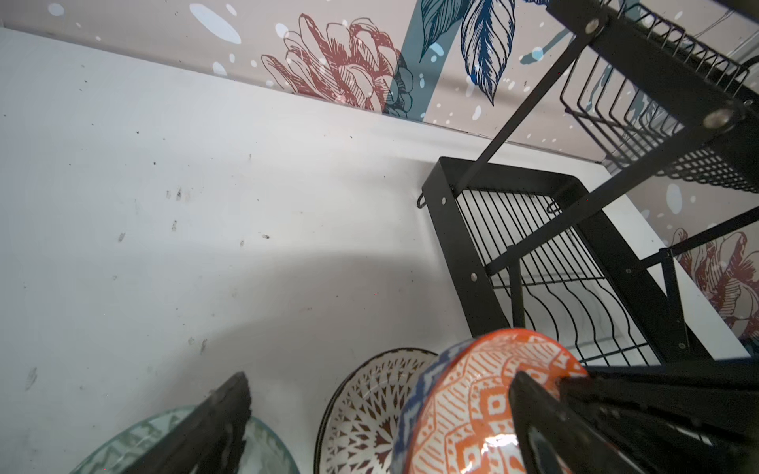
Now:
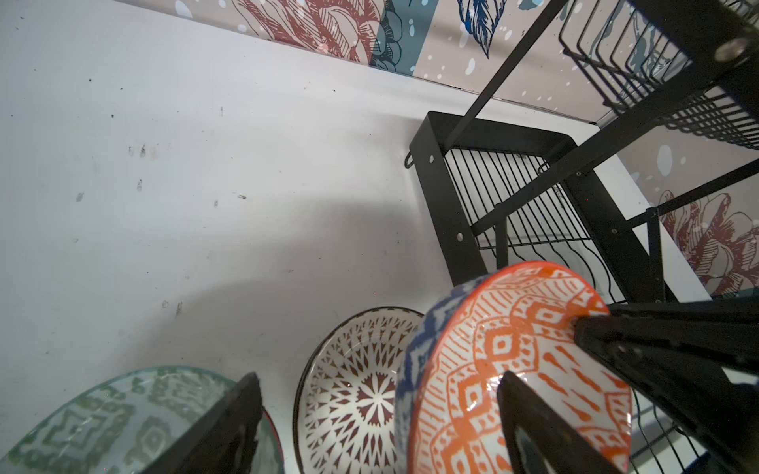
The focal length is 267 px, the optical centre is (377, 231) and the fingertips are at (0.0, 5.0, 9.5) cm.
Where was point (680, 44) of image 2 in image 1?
[669, 110]
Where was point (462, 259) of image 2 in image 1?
[476, 299]
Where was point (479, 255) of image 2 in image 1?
[494, 295]
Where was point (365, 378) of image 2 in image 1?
[383, 422]
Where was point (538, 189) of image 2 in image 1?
[550, 234]
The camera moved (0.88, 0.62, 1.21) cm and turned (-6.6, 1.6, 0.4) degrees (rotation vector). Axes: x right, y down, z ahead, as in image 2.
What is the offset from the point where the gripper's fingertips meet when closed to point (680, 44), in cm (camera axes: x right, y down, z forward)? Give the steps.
Match in image 1: (669, 110)
Lens distortion: small
Without the rotation = (669, 110) rotated by (6.6, -1.6, -0.4) degrees = (669, 73)
Parallax in y = 73 - 44 = 29 px
Pixels from centre = 73 - 231 = -158 px
Depth = (focal length * move down - pixels from centre * move ahead) / parallax = (267 * 0.62 - (-158) * 1.21) / 29 = (165.54 - (-191.18)) / 29 = 356.72 / 29 = 12.3 cm
Right of the camera ~ 14.0 cm
Down from the camera ~ -8.2 cm
From the fingertips = (right, down, depth) - fingertips = (14.0, -8.2, 12.3) - (0.0, 5.0, 9.5) = (14.0, -13.2, 2.8) cm
Between the fingers? no
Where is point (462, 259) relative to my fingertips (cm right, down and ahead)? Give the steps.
Match in image 1: (476, 299)
Lens distortion: small
Without the rotation = (476, 299) rotated by (6.6, -1.6, -0.4) degrees = (466, 266)
Parallax in y = 266 - 259 = 7 px, too small to triangulate
Depth by eye ~ 26.4 cm
Right of the camera ~ 8.4 cm
Down from the camera ~ 2.6 cm
From the fingertips = (right, down, depth) - fingertips = (8.4, 2.6, 26.4) - (0.0, 5.0, 9.5) = (8.4, -2.4, 16.9) cm
Between the fingers? no
